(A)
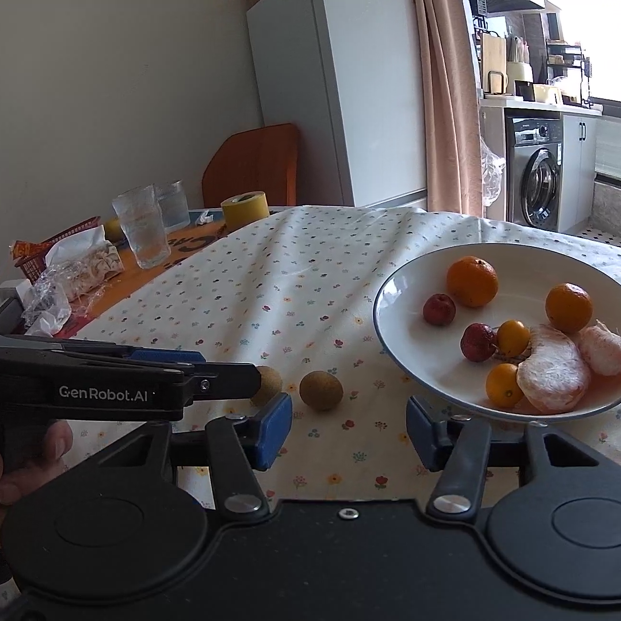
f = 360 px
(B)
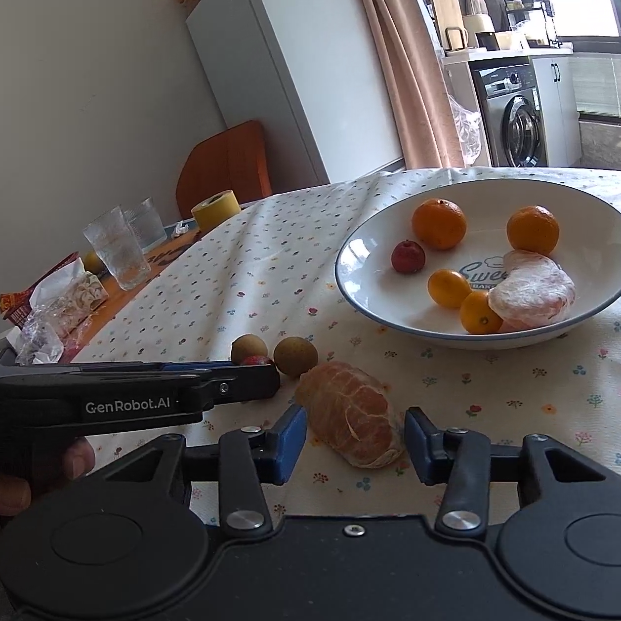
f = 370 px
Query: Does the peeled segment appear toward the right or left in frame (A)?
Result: Right.
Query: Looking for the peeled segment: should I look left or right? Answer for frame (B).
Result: Right.
